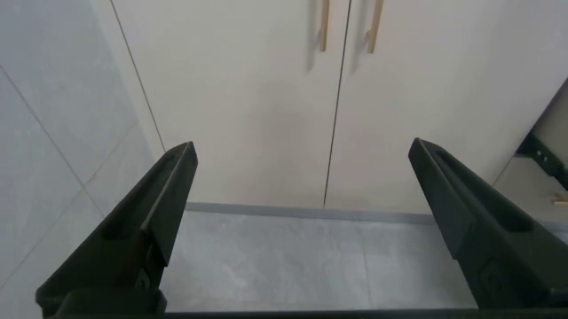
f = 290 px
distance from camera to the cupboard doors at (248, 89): 54.9 centimeters
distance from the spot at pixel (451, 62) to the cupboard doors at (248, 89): 35.6 centimeters
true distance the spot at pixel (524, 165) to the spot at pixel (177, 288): 85.9 centimeters
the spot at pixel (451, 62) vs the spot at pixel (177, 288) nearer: the spot at pixel (451, 62)
